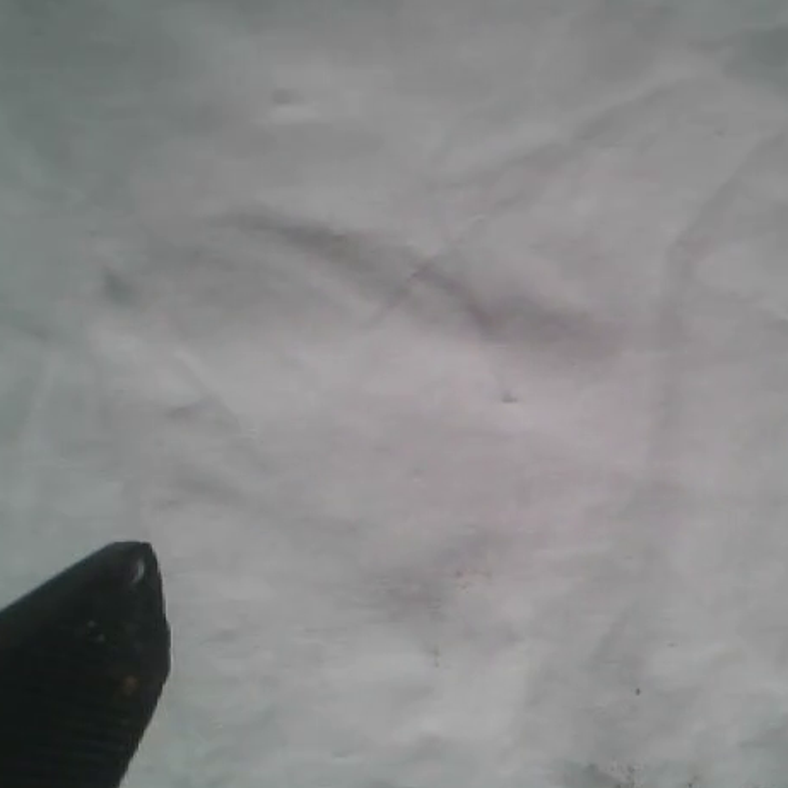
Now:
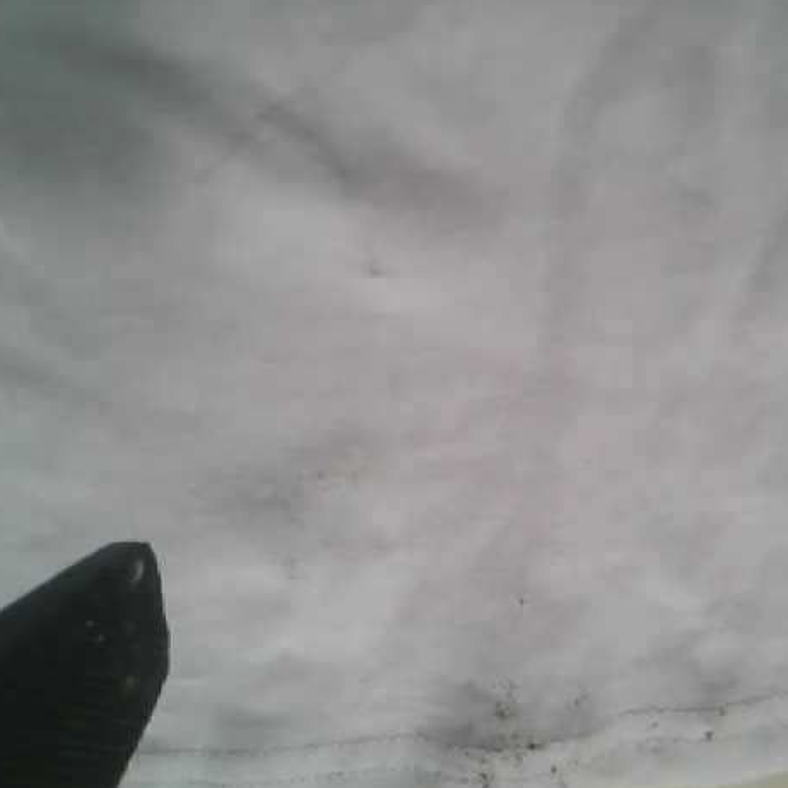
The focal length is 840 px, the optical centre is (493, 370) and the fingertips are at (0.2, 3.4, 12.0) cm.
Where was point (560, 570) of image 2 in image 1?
[672, 661]
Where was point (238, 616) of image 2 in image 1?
[388, 699]
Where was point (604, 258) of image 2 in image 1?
[702, 375]
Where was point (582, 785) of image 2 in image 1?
out of view
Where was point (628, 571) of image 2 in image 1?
[732, 662]
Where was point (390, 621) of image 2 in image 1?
[520, 705]
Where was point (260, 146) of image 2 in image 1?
[412, 299]
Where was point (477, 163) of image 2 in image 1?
[593, 304]
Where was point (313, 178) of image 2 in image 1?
[455, 324]
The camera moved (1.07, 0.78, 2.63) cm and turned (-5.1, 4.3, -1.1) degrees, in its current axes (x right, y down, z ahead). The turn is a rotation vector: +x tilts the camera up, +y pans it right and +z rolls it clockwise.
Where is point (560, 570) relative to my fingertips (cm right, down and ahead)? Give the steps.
Same point in image 1: (672, 661)
Lens distortion: small
Corrected for the turn = (672, 661) rotated by (5.1, -4.3, 1.1) degrees = (599, 579)
Shift in x = 599 - 560 = 39 px
Pixels from centre = 599 - 493 = 106 px
Depth = (focal length · move right - pixels from centre · move ahead) / shift = (840 · 1.07 - 106 · 2.63) / 39 = (898.8 - 278.78) / 39 = 620.02 / 39 = 15.9 cm
Right of the camera = (x - centre x) · depth / focal length = (560 - 493) · 15.9 / 840 = 1.3 cm
Down from the camera = (y - centre y) · depth / focal length = (570 - 370) · 15.9 / 840 = 3.8 cm
Offset = (right, down, depth) - fingertips = (1.3, 3.8, 15.9) - (0.2, 3.4, 12.0) = (1.1, 0.4, 3.9) cm
Would the fingertips close on that exact spot? no
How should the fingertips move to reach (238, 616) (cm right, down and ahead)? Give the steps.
Same point in image 1: (388, 699)
Lens distortion: small
Corrected for the turn = (388, 699) rotated by (5.1, -4.3, 1.1) degrees = (322, 616)
Shift in x = 322 - 238 = 84 px
Pixels from centre = 322 - 493 = -171 px
Depth = (focal length · move right - pixels from centre · move ahead) / shift = (840 · 1.07 - (-171) · 2.63) / 84 = (898.8 - (-449.73)) / 84 = 1348.53 / 84 = 16.1 cm
Right of the camera = (x - centre x) · depth / focal length = (238 - 493) · 16.1 / 840 = -4.9 cm
Down from the camera = (y - centre y) · depth / focal length = (616 - 370) · 16.1 / 840 = 4.7 cm
Offset = (right, down, depth) - fingertips = (-4.9, 4.7, 16.1) - (0.2, 3.4, 12.0) = (-5.1, 1.3, 4.1) cm
Would the fingertips close on that exact spot? no
